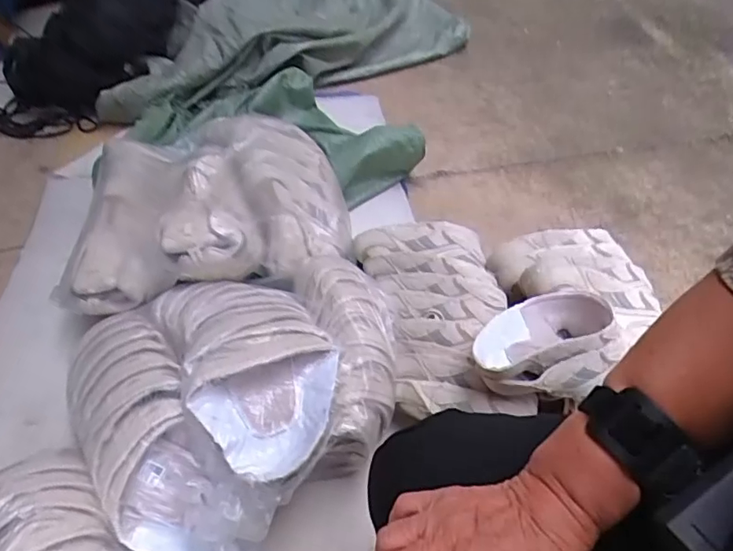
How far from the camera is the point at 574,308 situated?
30.94 inches

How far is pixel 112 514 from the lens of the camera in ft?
2.14

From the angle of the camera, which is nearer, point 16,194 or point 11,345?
point 11,345

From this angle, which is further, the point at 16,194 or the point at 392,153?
the point at 16,194

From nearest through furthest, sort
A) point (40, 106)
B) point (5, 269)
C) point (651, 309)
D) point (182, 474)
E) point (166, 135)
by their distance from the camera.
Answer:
point (182, 474) < point (651, 309) < point (5, 269) < point (166, 135) < point (40, 106)

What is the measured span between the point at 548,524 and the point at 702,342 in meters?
0.13

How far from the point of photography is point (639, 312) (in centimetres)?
80.3

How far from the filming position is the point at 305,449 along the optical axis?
60.7cm

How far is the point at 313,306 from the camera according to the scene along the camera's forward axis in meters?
0.80

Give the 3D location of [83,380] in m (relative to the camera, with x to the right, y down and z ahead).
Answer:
(-0.393, 0.146, 0.754)

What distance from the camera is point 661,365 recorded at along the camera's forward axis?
30.8 cm

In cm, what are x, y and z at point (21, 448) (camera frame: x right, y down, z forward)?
(-51.9, 26.0, 81.5)

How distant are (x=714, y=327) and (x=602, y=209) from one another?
0.91 m

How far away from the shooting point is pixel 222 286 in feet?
2.70

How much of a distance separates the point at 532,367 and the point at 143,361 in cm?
50.8

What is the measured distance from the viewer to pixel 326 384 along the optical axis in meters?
0.67

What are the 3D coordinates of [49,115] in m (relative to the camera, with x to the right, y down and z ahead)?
(-0.858, -0.433, 1.465)

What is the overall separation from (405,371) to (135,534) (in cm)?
40.0

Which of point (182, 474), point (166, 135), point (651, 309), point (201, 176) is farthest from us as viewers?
point (166, 135)

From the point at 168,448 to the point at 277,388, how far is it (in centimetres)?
16.0

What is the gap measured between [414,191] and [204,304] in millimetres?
581

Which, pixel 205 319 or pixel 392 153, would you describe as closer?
pixel 205 319

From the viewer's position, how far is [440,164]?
1226 mm
